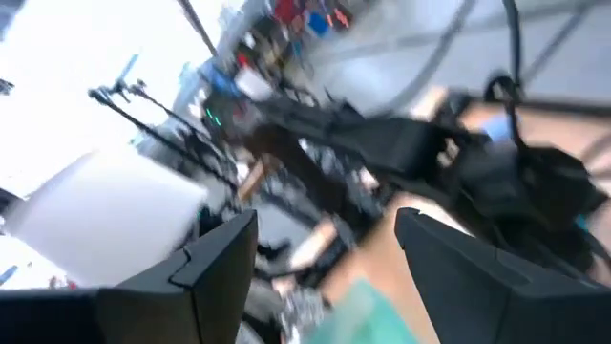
Query: Range to the surface at [300, 22]?
Result: 5.31m
Query: From where this photo was taken, how far away is the surface at [250, 96]?
Result: 2.36m
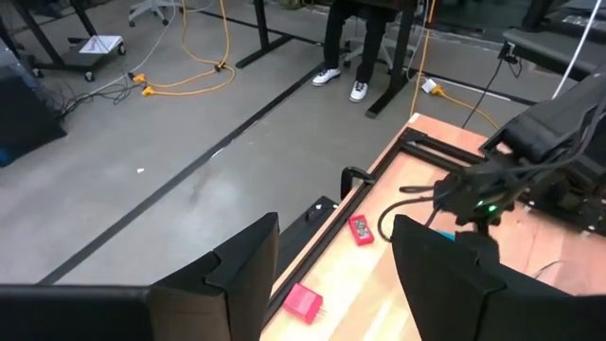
Query: Range to the surface at [291, 111]?
Result: 2.33m
Query: From where this photo was taken, how far away is the surface at [173, 252]?
Result: 1.57m
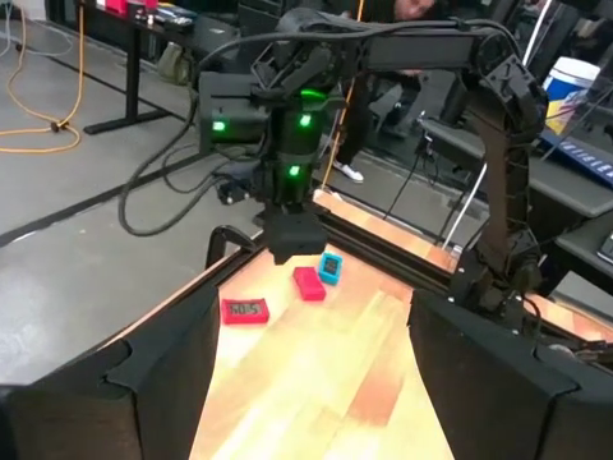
Query: Range to the surface at [93, 61]?
Result: 3.70m
Query: From where this photo was taken, how far away is the surface at [160, 137]?
Result: 2.84m
